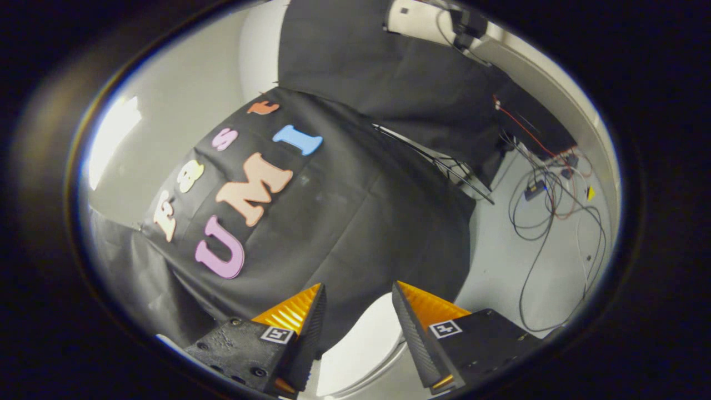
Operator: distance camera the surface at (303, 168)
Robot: roughly 30.6 inches
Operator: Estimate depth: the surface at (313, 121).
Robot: roughly 33.5 inches
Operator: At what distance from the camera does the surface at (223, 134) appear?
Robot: roughly 34.0 inches
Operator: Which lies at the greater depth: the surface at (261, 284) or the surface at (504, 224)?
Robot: the surface at (261, 284)
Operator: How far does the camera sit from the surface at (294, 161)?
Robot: roughly 30.9 inches
